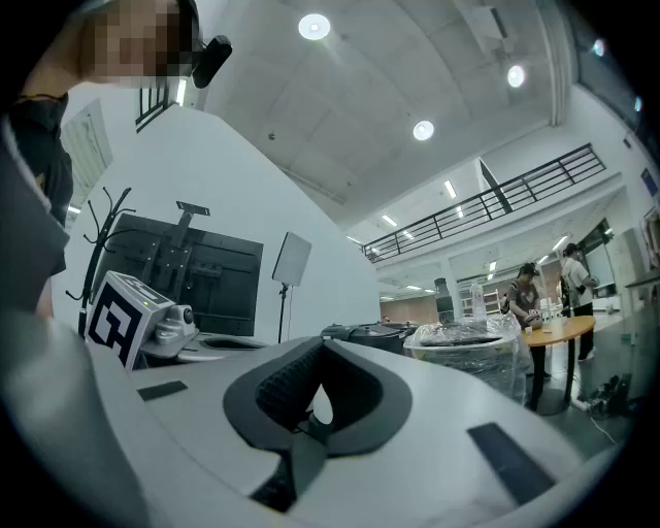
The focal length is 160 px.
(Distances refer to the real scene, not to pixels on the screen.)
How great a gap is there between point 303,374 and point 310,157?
4596 millimetres

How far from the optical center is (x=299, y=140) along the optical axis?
322.6 centimetres

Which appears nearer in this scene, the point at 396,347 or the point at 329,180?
the point at 396,347

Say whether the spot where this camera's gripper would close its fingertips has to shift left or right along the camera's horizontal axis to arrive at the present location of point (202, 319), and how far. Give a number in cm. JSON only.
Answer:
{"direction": "left", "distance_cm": 72.1}

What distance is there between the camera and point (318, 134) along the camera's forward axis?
311.1 centimetres

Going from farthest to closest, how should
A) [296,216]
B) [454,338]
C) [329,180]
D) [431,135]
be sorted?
[329,180]
[431,135]
[296,216]
[454,338]

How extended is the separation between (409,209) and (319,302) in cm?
440.8

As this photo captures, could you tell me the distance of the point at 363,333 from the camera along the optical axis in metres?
1.020

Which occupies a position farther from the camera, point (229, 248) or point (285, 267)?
point (285, 267)

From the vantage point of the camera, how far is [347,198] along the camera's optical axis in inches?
192.35

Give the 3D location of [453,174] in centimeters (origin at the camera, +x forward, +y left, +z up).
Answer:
(312.3, -337.4, 231.6)

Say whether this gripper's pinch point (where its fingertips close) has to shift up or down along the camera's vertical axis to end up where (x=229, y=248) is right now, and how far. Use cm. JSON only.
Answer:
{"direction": "up", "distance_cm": 14.9}

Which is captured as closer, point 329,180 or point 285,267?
point 285,267

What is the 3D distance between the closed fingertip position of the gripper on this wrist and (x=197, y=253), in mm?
1060

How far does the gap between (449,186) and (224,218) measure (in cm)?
515.5

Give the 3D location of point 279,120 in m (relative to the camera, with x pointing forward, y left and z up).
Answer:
(2.693, 1.034, 3.186)

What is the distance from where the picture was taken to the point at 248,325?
938 mm

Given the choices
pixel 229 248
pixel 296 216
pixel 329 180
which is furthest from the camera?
pixel 329 180

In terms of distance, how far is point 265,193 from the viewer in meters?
1.533

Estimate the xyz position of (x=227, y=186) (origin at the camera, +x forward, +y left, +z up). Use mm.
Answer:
(1225, 920, 708)

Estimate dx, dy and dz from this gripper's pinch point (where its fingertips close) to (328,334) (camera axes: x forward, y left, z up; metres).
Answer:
(1.125, -0.026, -0.557)

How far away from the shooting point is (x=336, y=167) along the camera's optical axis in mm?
3976

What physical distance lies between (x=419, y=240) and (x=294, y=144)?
4.029 metres

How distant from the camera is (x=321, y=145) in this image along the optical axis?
3388 mm

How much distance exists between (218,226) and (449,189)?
5.281 meters

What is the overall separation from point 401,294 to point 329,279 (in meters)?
3.753

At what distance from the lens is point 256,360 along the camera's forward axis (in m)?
0.065
